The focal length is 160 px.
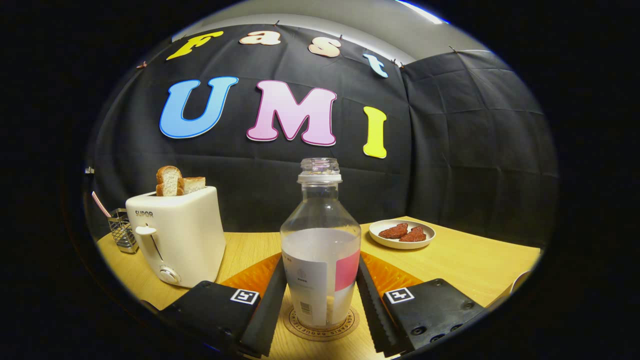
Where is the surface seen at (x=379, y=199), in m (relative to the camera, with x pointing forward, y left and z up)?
(0.774, -0.264, -0.072)

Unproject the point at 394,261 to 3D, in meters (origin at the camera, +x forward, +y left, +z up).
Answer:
(0.288, -0.145, -0.181)

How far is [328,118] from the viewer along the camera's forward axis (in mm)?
607

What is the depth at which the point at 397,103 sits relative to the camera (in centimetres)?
84.8

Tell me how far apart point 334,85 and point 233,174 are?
2.002ft

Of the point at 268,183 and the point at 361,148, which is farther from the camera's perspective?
the point at 361,148

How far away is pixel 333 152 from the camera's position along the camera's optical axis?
63.0 centimetres

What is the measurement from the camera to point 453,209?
0.714 meters

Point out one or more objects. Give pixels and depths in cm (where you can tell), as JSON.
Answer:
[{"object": "white toaster", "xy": [177, 240]}, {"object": "orange mat", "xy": [252, 276], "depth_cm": 9.3}, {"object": "clear plastic bottle", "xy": [320, 250]}, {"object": "wire holder", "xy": [122, 231]}, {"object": "round cork coaster", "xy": [296, 325]}, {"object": "wooden table", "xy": [465, 265]}]

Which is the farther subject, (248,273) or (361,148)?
(361,148)

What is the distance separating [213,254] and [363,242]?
352 mm

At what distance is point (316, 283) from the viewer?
0.094m

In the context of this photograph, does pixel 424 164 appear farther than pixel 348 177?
Yes

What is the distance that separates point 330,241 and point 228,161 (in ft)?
1.593

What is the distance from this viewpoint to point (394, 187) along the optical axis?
83.1 cm

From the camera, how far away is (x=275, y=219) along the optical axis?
1.752ft

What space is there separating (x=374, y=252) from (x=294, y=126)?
0.517m

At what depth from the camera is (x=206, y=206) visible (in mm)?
216
